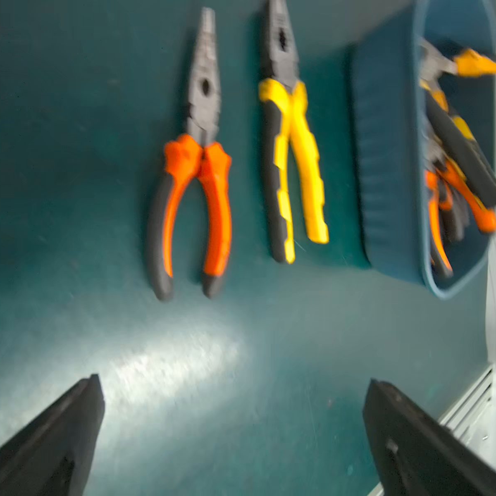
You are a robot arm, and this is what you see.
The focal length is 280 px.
the blue storage box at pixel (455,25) target offset from the gripper tips: Right by 8.5 in / up by 5.5 in / forward by 10.5 in.
move to the orange-black pliers at pixel (196,156) in tool frame: Left by 0.9 in / up by 2.2 in / forward by 4.1 in.
